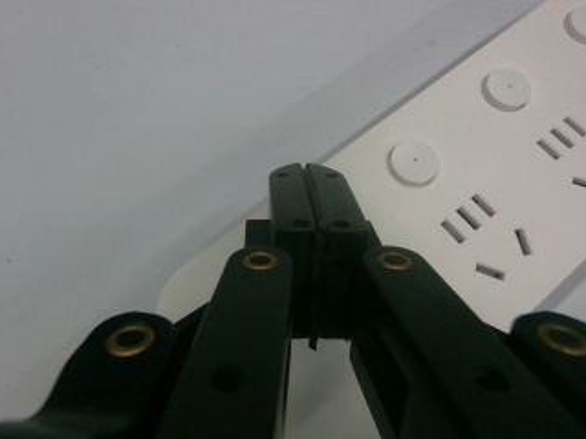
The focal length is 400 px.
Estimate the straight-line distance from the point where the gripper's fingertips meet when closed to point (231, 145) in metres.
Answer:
0.058

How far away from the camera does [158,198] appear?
147 millimetres

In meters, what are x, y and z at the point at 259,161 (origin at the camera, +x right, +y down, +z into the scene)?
(-0.013, -0.022, 0.153)

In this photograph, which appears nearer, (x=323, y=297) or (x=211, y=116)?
(x=323, y=297)

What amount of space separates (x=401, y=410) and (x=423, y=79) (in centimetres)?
14.3

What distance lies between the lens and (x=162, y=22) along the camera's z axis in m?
0.175

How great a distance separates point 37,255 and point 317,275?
0.362ft

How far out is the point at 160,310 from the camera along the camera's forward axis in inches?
4.05

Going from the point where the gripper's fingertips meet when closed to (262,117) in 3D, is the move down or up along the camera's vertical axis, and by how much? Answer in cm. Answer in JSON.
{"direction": "up", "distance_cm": 3.6}

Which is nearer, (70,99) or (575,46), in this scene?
(575,46)

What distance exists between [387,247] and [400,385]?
0.090 ft

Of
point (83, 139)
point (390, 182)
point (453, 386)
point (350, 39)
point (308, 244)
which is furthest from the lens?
point (350, 39)

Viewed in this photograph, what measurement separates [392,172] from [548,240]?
47 mm

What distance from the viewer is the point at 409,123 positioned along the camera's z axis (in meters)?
0.125

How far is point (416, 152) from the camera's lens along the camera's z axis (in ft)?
0.393

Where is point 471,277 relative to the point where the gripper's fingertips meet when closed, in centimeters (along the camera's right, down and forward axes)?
(4.9, 2.0, 0.2)

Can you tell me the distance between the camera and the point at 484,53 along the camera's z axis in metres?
0.135

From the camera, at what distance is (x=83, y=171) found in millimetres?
149

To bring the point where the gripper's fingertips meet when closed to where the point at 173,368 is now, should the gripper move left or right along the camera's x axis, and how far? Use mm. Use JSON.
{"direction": "left", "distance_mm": 18}

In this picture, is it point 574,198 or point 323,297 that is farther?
point 574,198

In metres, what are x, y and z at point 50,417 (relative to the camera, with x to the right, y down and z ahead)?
(-0.030, 0.024, 0.047)

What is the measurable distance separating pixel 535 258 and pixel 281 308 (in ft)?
0.274

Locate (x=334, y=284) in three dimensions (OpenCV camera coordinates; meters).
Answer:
(0.009, 0.014, 0.085)

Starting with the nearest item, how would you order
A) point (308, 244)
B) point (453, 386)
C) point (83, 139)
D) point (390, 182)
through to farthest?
1. point (453, 386)
2. point (308, 244)
3. point (390, 182)
4. point (83, 139)

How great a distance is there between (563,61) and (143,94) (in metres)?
0.154

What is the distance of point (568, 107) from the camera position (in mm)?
130

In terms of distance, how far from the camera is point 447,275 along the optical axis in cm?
11.0
